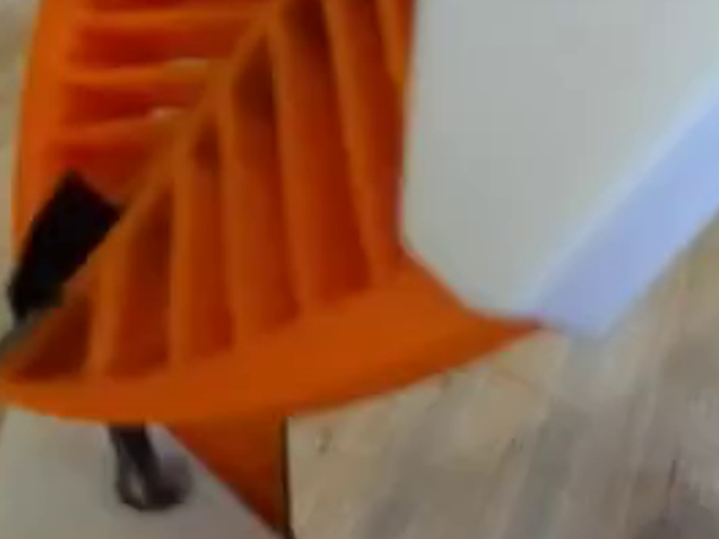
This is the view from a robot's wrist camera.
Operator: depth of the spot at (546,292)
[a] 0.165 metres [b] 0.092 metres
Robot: b
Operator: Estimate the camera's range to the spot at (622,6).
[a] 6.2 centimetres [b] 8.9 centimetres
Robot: b
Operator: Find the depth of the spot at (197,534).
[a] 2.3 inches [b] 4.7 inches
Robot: b
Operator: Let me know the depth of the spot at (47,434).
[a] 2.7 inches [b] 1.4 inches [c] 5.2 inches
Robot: c
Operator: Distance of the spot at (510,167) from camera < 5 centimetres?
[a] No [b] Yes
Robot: a
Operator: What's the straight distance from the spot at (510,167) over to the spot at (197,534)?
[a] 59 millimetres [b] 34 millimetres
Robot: a
